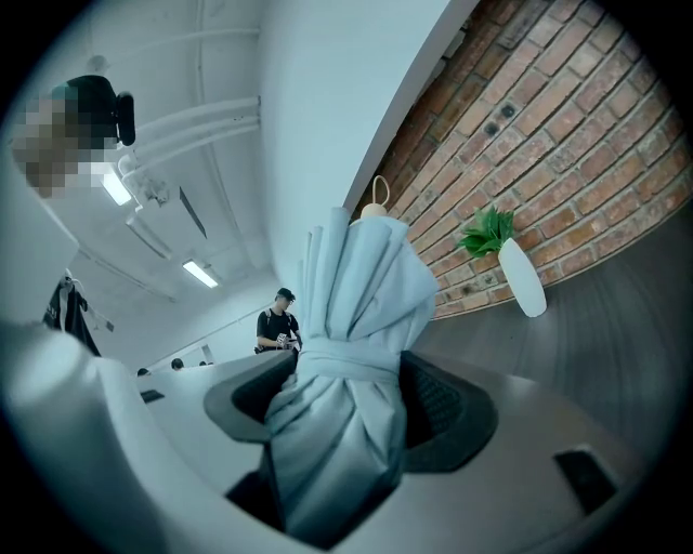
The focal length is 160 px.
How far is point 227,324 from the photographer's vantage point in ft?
11.62

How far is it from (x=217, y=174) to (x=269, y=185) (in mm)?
837

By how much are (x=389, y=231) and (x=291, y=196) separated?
1.34m

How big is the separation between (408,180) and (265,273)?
457.3 cm

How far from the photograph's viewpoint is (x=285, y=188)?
124.8 centimetres

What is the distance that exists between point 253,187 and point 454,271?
273.3 centimetres

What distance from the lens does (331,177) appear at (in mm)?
705

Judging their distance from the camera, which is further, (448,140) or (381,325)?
(448,140)

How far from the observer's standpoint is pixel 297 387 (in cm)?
6.5

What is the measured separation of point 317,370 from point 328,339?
0.02 m

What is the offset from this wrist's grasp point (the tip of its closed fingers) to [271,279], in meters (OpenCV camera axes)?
(-2.129, 0.145, 4.224)

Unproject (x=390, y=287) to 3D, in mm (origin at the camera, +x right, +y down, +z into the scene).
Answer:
(23, 8, 87)

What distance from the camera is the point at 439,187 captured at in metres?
0.48

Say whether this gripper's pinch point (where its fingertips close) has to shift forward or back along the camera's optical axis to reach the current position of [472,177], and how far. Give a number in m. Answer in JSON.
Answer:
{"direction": "forward", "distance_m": 0.271}

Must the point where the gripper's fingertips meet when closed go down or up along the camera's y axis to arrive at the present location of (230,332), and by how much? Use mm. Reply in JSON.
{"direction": "down", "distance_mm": 1476}

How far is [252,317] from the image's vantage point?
3818 millimetres

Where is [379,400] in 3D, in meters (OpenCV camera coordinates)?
(0.015, 0.059, 0.063)

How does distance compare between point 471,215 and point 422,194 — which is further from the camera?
point 422,194

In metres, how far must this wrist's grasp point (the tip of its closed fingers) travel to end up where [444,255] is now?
0.61

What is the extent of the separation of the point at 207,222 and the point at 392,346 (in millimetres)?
3199

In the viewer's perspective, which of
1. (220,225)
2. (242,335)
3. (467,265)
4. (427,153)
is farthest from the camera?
(242,335)

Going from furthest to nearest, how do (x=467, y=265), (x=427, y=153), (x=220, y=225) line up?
(x=220, y=225)
(x=467, y=265)
(x=427, y=153)

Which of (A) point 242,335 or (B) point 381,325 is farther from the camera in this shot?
(A) point 242,335

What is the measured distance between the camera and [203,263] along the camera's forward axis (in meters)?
2.60

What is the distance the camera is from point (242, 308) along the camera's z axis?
12.443 ft

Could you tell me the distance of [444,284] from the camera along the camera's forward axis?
61.7cm

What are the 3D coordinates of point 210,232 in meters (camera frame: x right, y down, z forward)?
(-2.381, -0.707, 2.316)
